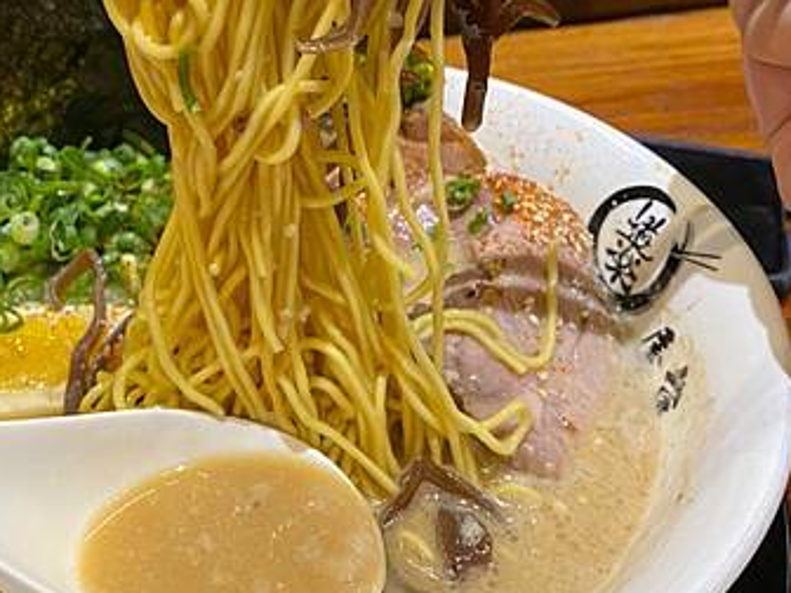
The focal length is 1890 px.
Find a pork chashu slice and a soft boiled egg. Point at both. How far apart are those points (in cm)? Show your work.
Pork chashu slice: pixel (519, 297), depth: about 42.0 cm
Soft boiled egg: pixel (17, 365), depth: about 42.5 cm
Difference in the image plane: about 11.3 cm
Depth difference = 42.5 - 42.0 = 0.5 cm
Straight-line distance = sqrt(difference in the image plane^2 + depth difference^2) = sqrt(11.3^2 + 0.5^2) = 11.3 cm
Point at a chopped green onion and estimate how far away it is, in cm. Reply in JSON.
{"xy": [62, 212], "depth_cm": 45.3}
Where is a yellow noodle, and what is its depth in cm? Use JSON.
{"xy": [264, 158], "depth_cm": 35.9}
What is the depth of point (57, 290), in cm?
44.3
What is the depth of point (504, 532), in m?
0.379
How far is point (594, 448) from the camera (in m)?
0.396
